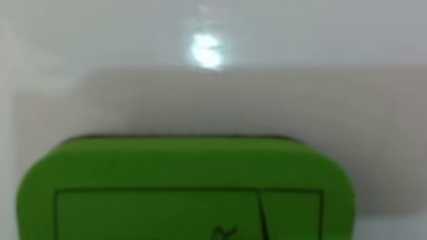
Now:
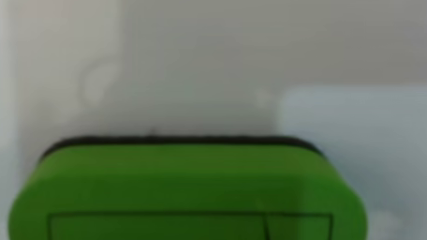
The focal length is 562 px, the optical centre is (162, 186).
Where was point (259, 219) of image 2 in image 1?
moved
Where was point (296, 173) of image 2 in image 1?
moved
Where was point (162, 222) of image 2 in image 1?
moved
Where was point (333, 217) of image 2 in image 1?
moved
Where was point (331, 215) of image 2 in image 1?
moved
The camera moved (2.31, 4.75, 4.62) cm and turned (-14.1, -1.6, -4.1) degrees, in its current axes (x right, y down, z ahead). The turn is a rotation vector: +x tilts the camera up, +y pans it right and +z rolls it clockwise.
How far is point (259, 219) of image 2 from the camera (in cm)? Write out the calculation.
Match in image 1: it moved, so can't triangulate
Depth ≈ 8.8 cm
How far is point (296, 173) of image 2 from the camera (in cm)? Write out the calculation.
Match in image 1: it moved, so can't triangulate
Depth ≈ 8.7 cm
